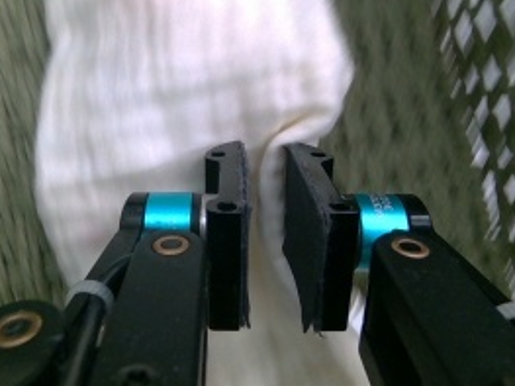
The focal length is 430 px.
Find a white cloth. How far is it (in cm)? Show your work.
Position in the image: (200, 57)
Opposite edges: (42, 103), (341, 103)
Size in the image = 341 - 42 = 299 px
Actual size: about 8.4 cm
Depth = focal length * actual size / size in the image = 430 * 8.4 / 299 = 12.1 cm
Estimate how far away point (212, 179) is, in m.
0.097
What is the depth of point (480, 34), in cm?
13.0
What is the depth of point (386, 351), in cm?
6.7
